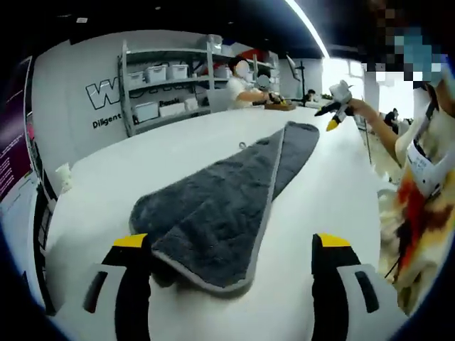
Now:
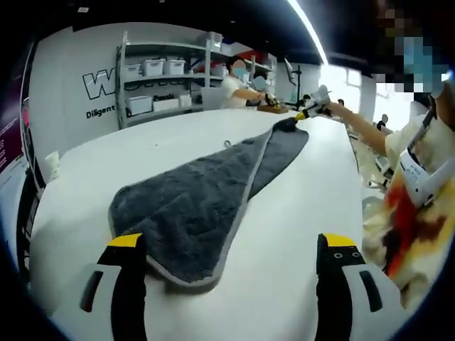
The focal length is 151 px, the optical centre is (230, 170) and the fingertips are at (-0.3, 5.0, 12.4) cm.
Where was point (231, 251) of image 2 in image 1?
[261, 254]
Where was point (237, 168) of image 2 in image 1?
[258, 169]
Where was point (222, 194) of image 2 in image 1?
[247, 197]
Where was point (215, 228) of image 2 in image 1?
[244, 232]
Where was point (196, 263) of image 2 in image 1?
[228, 268]
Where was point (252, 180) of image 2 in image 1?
[274, 181]
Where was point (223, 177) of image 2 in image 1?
[245, 180]
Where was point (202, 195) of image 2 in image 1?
[226, 200]
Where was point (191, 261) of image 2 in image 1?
[223, 266]
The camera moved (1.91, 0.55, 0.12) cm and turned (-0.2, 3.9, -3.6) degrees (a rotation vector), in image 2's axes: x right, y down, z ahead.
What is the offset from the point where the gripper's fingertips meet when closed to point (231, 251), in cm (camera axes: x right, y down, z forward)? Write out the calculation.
Match in image 1: (261, 254)
Lens distortion: too large to triangulate
Estimated depth ~ 15.9 cm
Right of the camera ~ 0.1 cm
Down from the camera ~ 9.6 cm
Offset = (right, down, depth) - fingertips = (0.1, 9.6, 15.9) - (-0.3, 5.0, 12.4) = (0.4, 4.6, 3.5) cm
Is that point where the fingertips would close? no
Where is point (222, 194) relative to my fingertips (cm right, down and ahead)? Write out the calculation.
Match in image 1: (247, 197)
Lens distortion: small
Corrected for the turn = (247, 197) rotated by (0.2, -3.9, 3.6) degrees = (235, 197)
Shift in x = 235 - 222 = 13 px
Pixels from centre = 235 - 230 = 5 px
Depth = (focal length * move right - pixels from centre * move ahead) / shift = (151 * 1.91 - 5 * 0.12) / 13 = (288.41 - 0.6) / 13 = 287.81 / 13 = 22.1 cm
Right of the camera = (x - centre x) * depth / focal length = (222 - 230) * 22.1 / 151 = -1.2 cm
Down from the camera = (y - centre y) * depth / focal length = (194 - 170) * 22.1 / 151 = 3.5 cm
Offset = (right, down, depth) - fingertips = (-1.2, 3.5, 22.1) - (-0.3, 5.0, 12.4) = (-0.9, -1.5, 9.7) cm
Is that point where the fingertips would close? no
